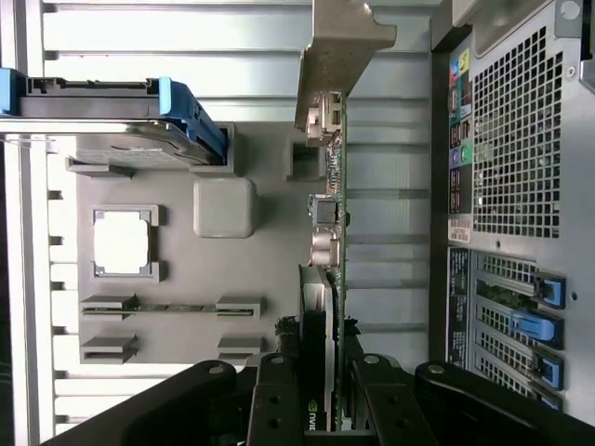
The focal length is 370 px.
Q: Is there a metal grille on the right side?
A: Yes, there is a metal grille on the right.
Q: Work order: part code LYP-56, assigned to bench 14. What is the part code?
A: LYP-56
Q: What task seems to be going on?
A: Handling computer parts with a gripper
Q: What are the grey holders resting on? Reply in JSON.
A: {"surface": "ribbed metallic surface"}
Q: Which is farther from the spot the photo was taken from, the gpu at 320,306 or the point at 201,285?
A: point at 201,285
